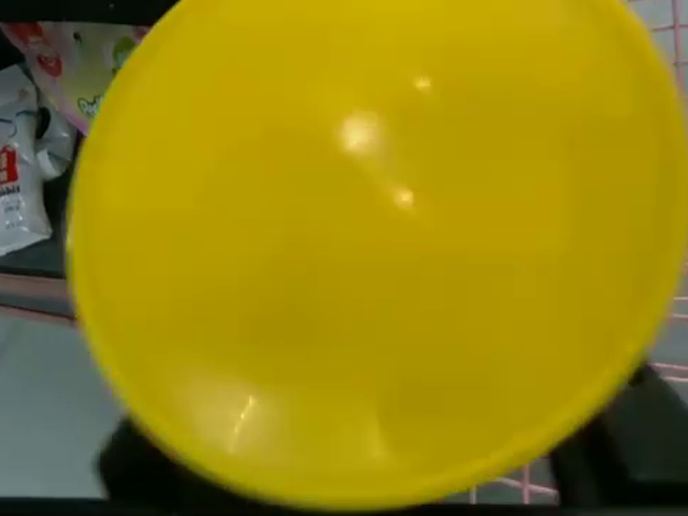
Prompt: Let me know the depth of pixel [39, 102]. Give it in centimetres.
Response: 56.5

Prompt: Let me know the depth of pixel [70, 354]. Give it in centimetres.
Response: 117.5

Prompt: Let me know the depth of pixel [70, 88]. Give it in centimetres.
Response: 32.7

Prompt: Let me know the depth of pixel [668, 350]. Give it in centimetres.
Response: 76.5

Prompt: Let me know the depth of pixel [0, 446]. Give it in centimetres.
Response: 123.5

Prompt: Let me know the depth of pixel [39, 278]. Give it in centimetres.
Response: 55.0

